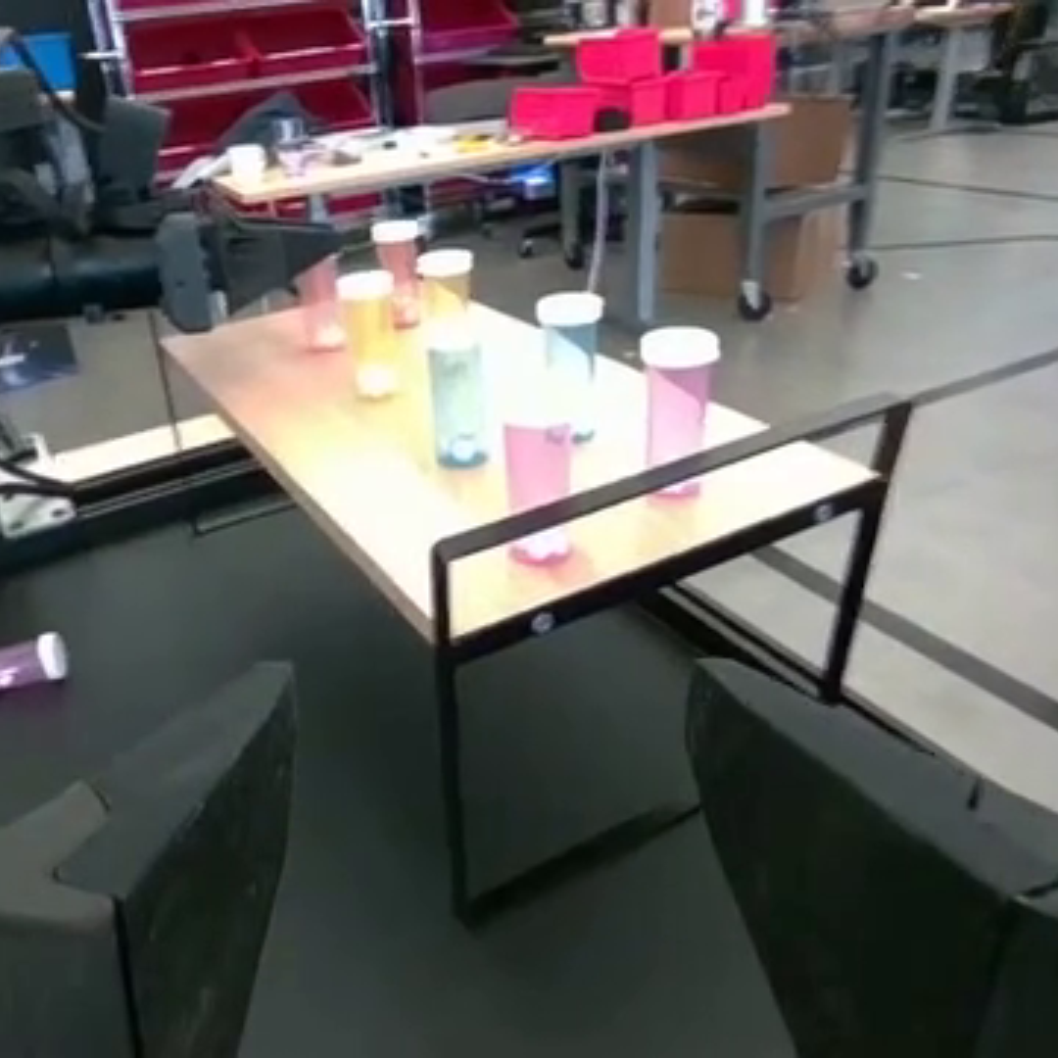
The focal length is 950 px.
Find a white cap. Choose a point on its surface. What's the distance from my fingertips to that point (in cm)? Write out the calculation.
Where the fingertips would meet: at (489, 697), depth ≈ 10.9 cm
White cap: at (677, 348), depth ≈ 35.4 cm
Ahead = object depth - fingertip depth = 35.4 - 10.9 = 24.5 cm
Right of the fingertips ≈ 9.4 cm
Down from the fingertips ≈ -8.8 cm
Distance = √(ahead² + right² + down²) = √(24.5² + 9.4² + (-8.8)²) = 27.7 cm
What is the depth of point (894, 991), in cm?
6.9
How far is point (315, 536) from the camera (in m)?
0.680
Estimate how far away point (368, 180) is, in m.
2.519
